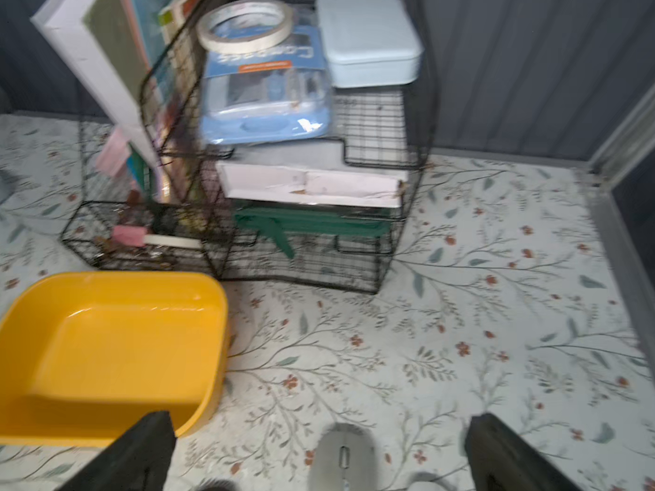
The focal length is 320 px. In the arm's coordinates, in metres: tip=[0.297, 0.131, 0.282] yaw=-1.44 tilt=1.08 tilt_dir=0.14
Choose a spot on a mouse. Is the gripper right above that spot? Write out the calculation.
Mouse: pixel (341, 476)
Where the gripper would land: (330, 471)
Gap right in the image ~ 0.011 m
Gap up in the image ~ -0.003 m
Image right, in the arm's axes = (cos(yaw), sin(yaw)) = (cos(-1.44), sin(-1.44)) = (0.130, -0.991)
Image up, in the arm's axes = (-sin(yaw), cos(yaw)) = (0.991, 0.130)
Move = gap right * image right + gap up * image up = 0.011 * (0.130, -0.991) + (-0.003) * (0.991, 0.130) = (-0.002, -0.011) m
Goal = tip + move = (0.297, 0.131) + (-0.002, -0.011) = (0.295, 0.120) m
Distance to move = sqrt((-0.002)**2 + (-0.011)**2) = 0.011 m
Lined up (within 0.02 m)? 0.011 < 0.02, so yes
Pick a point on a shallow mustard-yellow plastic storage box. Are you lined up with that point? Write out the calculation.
Shallow mustard-yellow plastic storage box: pixel (106, 347)
Where the gripper would land: (330, 471)
Gap right in the image ~ -0.273 m
Gap up in the image ~ 0.116 m
Image right, in the arm's axes = (cos(yaw), sin(yaw)) = (cos(-1.44), sin(-1.44)) = (0.130, -0.991)
Image up, in the arm's axes = (-sin(yaw), cos(yaw)) = (0.991, 0.130)
Move = gap right * image right + gap up * image up = -0.273 * (0.130, -0.991) + 0.116 * (0.991, 0.130) = (0.079, 0.286) m
Goal = tip + move = (0.297, 0.131) + (0.079, 0.286) = (0.376, 0.417) m
Distance to move = sqrt(0.079**2 + 0.286**2) = 0.297 m
Lined up (within 0.02 m)? 0.297 >= 0.02, so no
